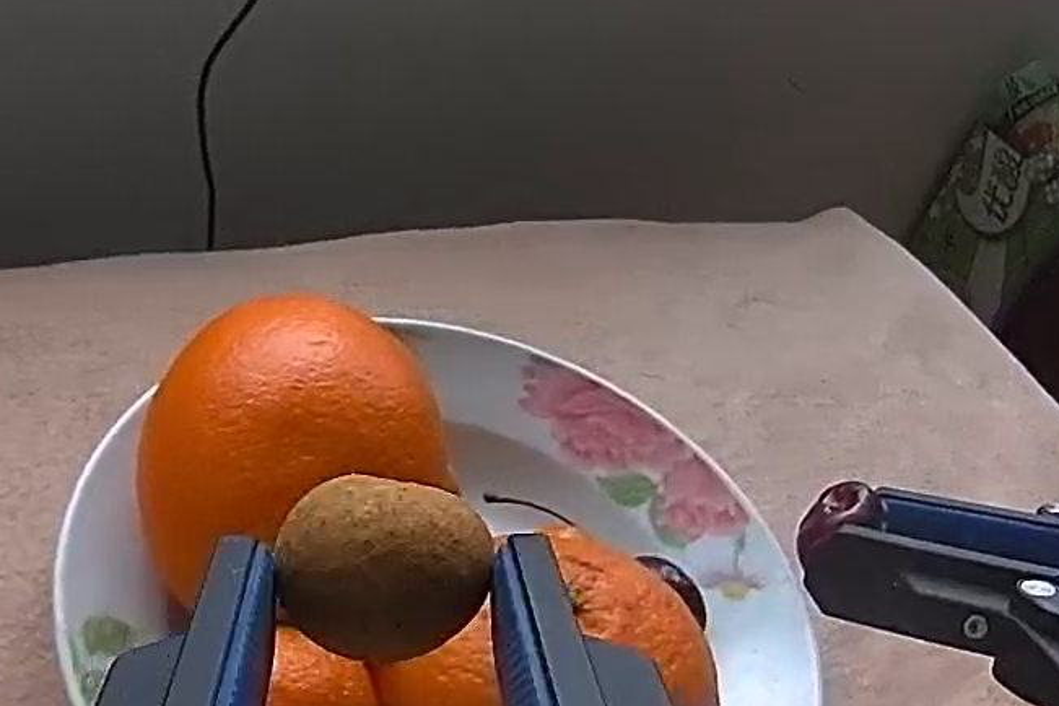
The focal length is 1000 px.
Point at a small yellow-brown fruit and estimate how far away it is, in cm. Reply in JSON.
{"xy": [381, 565], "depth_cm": 11.7}
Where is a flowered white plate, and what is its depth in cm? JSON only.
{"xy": [552, 441], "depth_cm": 27.4}
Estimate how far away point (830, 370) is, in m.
0.375
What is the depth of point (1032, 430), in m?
0.378
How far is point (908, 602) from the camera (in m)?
0.163
